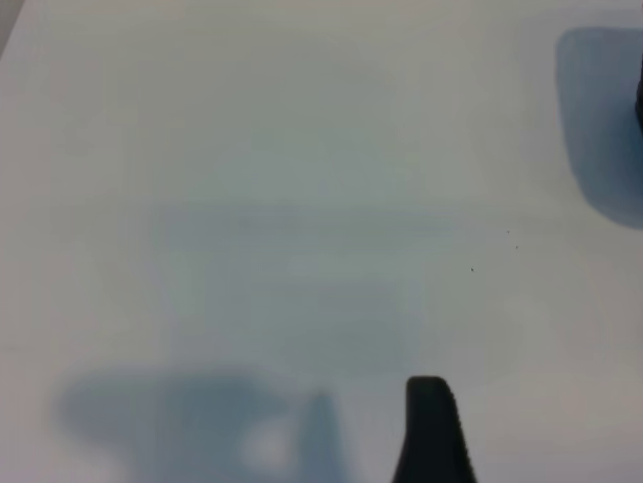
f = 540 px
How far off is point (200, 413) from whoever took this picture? 28.5 centimeters
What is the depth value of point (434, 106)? 39.6 centimeters
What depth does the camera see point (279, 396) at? 29.0 centimeters
